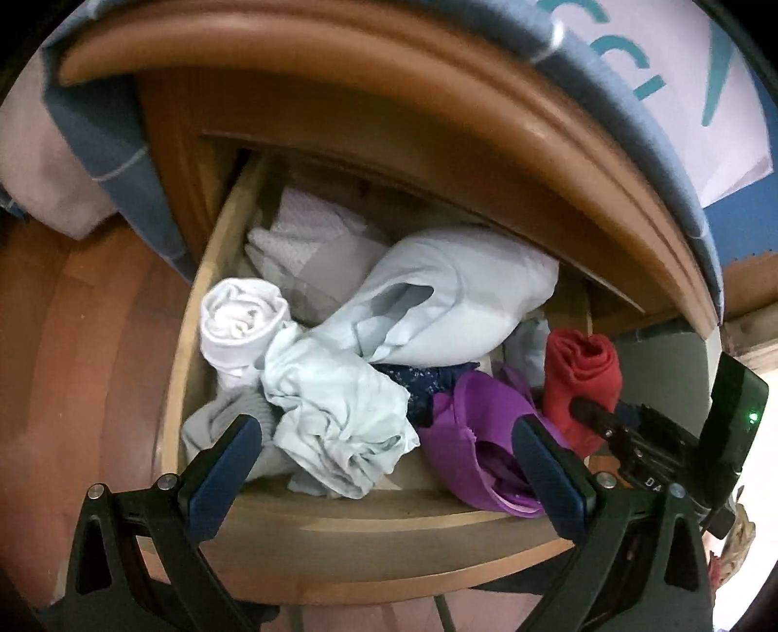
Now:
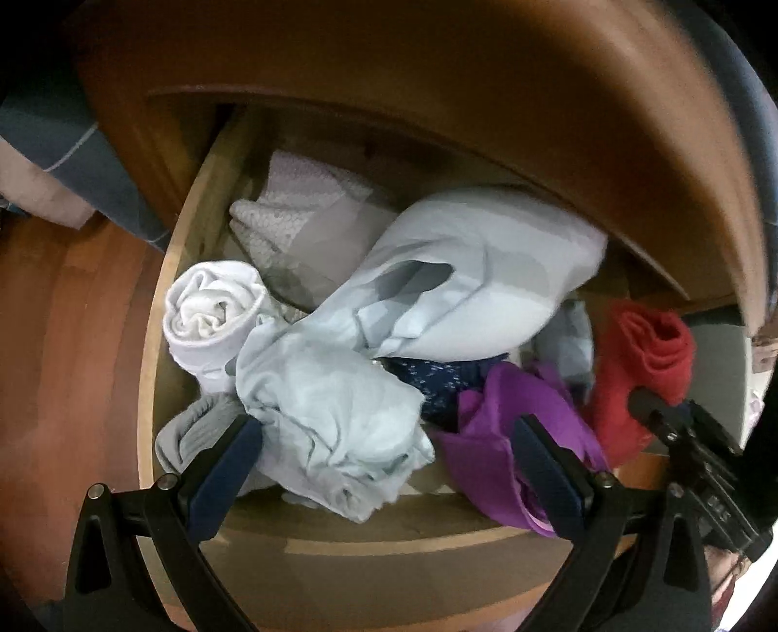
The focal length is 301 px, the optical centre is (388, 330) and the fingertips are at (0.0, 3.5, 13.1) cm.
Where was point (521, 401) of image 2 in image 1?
[483, 403]
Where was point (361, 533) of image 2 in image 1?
[357, 511]
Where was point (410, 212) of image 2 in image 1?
[399, 246]
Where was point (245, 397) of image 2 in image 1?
[271, 387]
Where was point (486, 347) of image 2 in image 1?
[460, 354]
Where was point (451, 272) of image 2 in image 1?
[432, 292]
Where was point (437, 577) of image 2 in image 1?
[425, 546]
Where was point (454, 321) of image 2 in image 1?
[435, 332]
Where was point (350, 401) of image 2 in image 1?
[356, 390]
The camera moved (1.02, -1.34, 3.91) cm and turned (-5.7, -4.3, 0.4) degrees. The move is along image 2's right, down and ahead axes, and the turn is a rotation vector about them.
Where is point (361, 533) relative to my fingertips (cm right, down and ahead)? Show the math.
In image 1: (357, 511)
Lens distortion: too large to triangulate
Depth by eye ≈ 14.1 cm
Right of the camera ≈ -1.5 cm
Down from the camera ≈ 11.4 cm
From the fingertips = (right, down, depth) - fingertips = (-1.5, 11.4, 14.1) - (0.0, 3.5, 13.1) = (-1.5, 7.9, 1.0) cm
Is that point where the fingertips would close? no
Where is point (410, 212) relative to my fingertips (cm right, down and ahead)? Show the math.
In image 1: (399, 246)
Lens distortion: small
With the camera's turn undone = (399, 246) rotated by (5.7, 4.3, -0.4) degrees = (422, 212)
Parallax in x = 422 - 410 = 12 px
Pixels from centre = 422 - 388 = 34 px
Depth = (focal length · move right - pixels from centre · move ahead) / parallax = (301 · 1.02 - 34 · 3.91) / 12 = (307.02 - 132.94) / 12 = 174.08 / 12 = 14.5 cm
Right of the camera ≈ 1.2 cm
Down from the camera ≈ -6.0 cm
From the fingertips = (right, down, depth) - fingertips = (1.2, -6.0, 14.5) - (0.0, 3.5, 13.1) = (1.2, -9.5, 1.4) cm
Is that point where the fingertips would close? no
